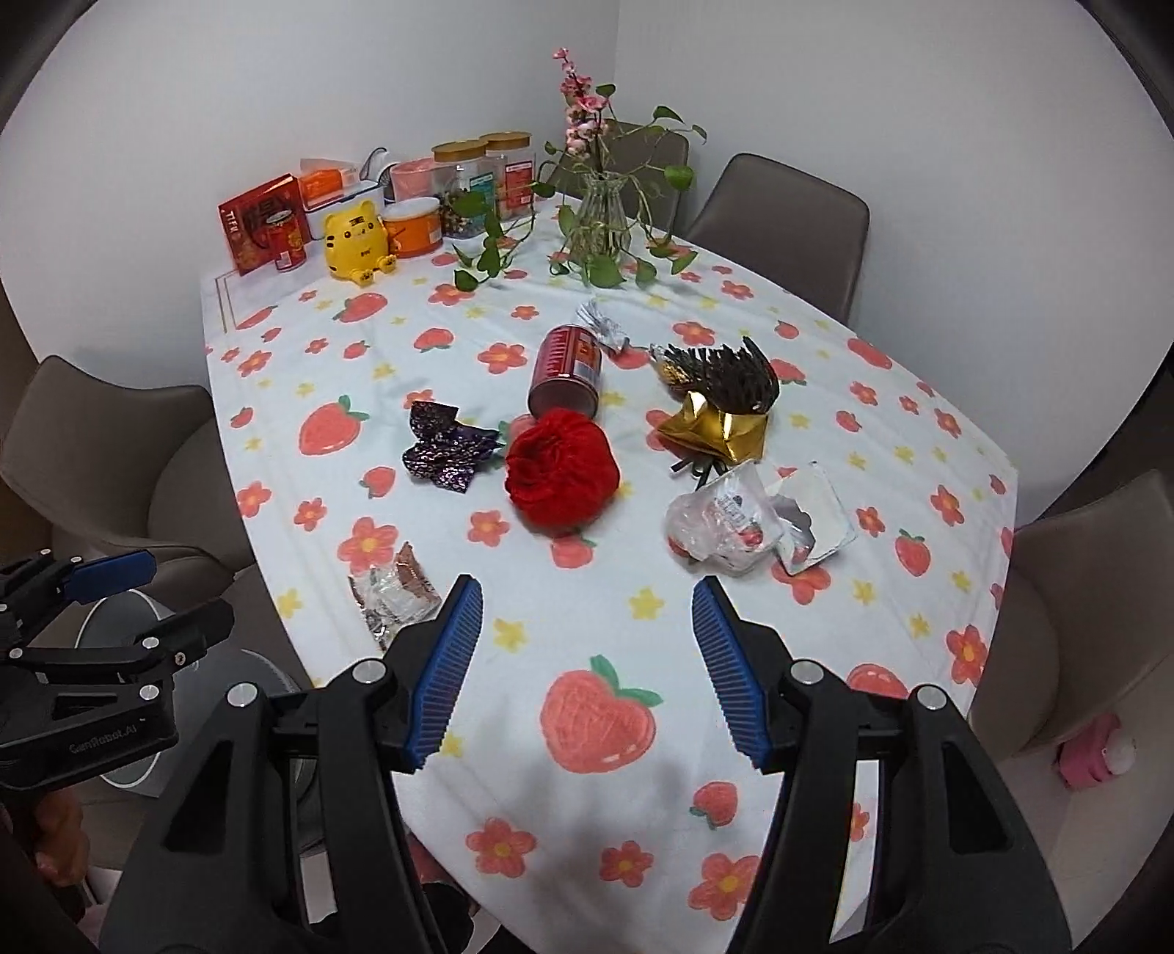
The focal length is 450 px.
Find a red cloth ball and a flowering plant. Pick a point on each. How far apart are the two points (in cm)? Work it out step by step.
Red cloth ball: pixel (564, 475), depth ~ 32.6 cm
Flowering plant: pixel (596, 233), depth ~ 59.2 cm
Difference across the image ~ 34.9 cm
Depth difference = 59.2 - 32.6 = 26.6 cm
Distance = sqrt(difference across the image**2 + depth difference**2) = sqrt(34.9**2 + 26.6**2) = 43.9 cm
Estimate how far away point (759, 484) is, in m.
0.331
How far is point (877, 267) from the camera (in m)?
0.872
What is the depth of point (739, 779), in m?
0.246
